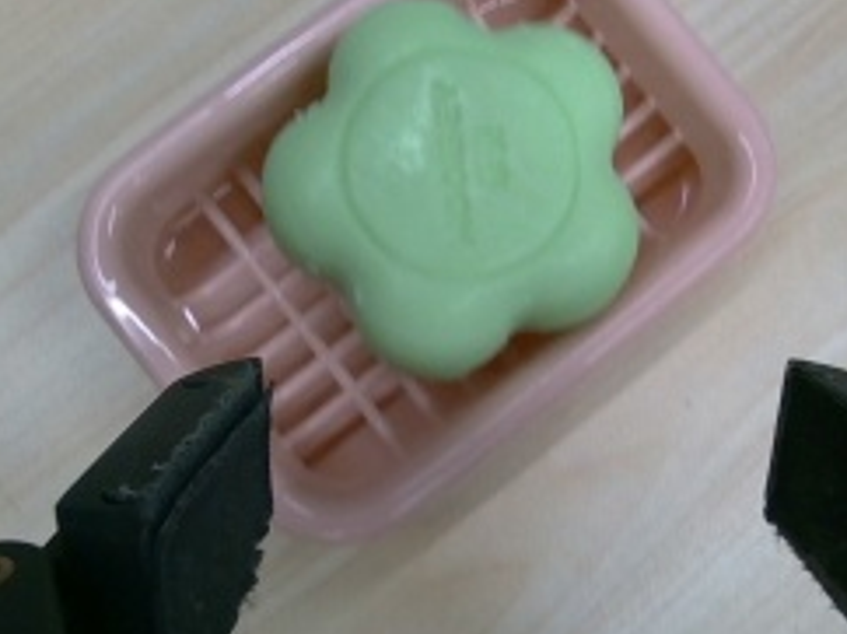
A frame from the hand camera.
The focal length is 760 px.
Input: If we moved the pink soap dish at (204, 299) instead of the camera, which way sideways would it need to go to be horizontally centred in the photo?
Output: Right.
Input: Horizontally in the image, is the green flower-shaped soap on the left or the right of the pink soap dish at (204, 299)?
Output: Right.
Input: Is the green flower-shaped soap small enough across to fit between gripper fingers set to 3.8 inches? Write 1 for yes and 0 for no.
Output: 1
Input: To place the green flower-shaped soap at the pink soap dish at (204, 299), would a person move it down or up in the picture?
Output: Down.
